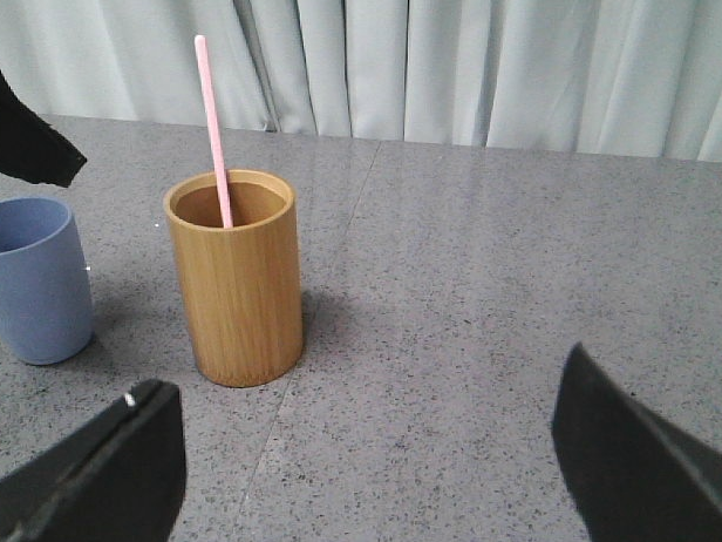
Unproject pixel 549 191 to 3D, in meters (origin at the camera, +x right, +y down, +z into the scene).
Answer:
(0.211, -0.089, 0.653)

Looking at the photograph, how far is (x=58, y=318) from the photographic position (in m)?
0.40

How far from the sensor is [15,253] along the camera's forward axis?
359mm

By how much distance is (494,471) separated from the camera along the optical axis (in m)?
0.35

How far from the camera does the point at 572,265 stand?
534 mm

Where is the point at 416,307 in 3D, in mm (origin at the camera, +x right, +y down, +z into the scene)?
(46, 31, 482)

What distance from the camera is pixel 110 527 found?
0.290 ft

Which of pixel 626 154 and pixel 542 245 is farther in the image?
pixel 626 154

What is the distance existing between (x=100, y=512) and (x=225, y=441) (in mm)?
298

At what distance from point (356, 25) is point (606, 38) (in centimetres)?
29.2

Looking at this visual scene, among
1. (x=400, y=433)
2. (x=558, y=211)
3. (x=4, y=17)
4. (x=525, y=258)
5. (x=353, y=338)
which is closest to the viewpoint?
(x=400, y=433)

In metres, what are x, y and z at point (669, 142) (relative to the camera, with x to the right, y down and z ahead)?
(0.382, -0.159, 0.723)

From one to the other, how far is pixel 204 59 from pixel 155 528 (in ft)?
1.00

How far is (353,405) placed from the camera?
15.53 inches

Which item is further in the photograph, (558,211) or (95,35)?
(95,35)

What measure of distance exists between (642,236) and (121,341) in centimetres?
48.8

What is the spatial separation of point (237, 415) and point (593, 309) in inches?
11.72

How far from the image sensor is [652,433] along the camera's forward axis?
8.7cm

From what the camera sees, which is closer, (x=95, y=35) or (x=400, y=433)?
(x=400, y=433)

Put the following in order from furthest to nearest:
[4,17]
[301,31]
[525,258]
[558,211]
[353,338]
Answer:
1. [4,17]
2. [301,31]
3. [558,211]
4. [525,258]
5. [353,338]

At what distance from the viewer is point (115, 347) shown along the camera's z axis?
0.44 meters

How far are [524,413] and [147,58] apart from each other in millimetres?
664

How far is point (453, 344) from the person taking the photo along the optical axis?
44.6 cm
